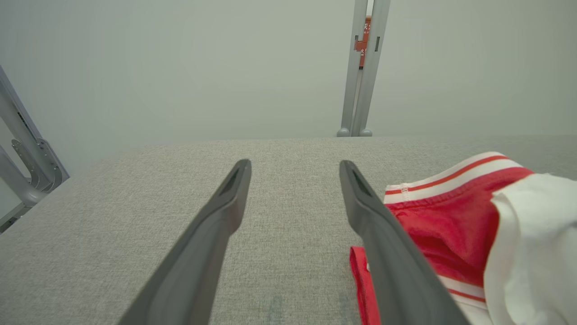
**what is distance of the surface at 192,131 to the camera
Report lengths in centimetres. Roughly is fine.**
69 centimetres

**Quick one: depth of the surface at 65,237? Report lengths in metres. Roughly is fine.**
0.21 metres

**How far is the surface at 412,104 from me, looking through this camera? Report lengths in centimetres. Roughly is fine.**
64 centimetres

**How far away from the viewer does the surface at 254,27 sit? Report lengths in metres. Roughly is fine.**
0.54 metres

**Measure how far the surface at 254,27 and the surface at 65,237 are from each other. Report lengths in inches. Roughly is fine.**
21 inches

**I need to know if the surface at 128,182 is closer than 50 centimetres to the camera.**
yes

